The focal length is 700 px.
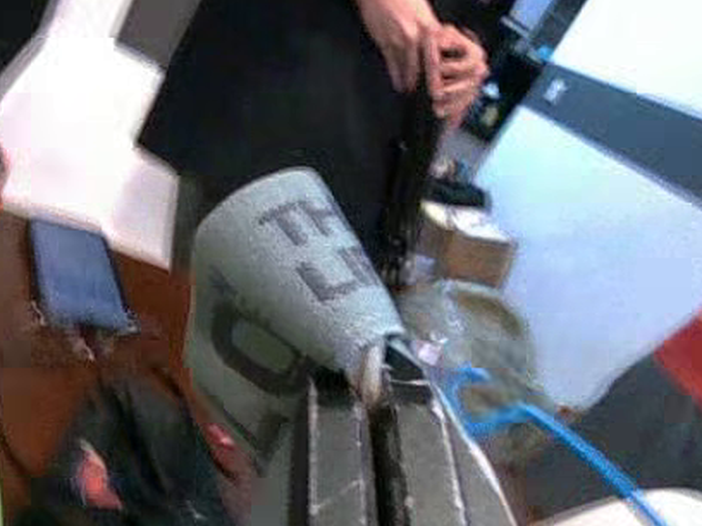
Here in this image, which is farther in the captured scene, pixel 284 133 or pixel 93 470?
pixel 284 133

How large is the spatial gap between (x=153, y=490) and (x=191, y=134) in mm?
551

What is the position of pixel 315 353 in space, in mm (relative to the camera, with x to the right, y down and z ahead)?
(-5, 13, 99)

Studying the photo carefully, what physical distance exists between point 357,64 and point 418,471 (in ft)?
2.579

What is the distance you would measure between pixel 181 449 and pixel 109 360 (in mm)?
121

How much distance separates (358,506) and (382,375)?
0.021 meters

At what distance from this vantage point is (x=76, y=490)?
15.09 inches

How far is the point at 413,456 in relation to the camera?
0.079 m

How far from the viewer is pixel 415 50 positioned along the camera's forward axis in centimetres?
78.6

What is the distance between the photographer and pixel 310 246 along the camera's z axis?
0.363 feet

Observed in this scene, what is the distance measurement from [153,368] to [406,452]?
0.509m

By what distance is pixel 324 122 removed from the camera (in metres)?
0.838

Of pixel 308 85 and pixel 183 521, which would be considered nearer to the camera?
pixel 183 521

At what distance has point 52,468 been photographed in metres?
0.401

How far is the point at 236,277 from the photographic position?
4.51 inches

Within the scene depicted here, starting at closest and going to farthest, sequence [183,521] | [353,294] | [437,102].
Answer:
[353,294]
[183,521]
[437,102]

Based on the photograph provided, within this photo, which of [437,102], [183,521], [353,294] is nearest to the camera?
[353,294]

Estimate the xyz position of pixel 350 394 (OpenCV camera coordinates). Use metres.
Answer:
(0.000, 0.016, 0.087)

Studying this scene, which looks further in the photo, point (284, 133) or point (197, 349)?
point (284, 133)

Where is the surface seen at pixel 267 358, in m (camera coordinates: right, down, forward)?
(-0.014, 0.015, 0.113)

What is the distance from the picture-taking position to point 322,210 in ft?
0.411

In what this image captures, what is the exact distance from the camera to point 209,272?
119 mm
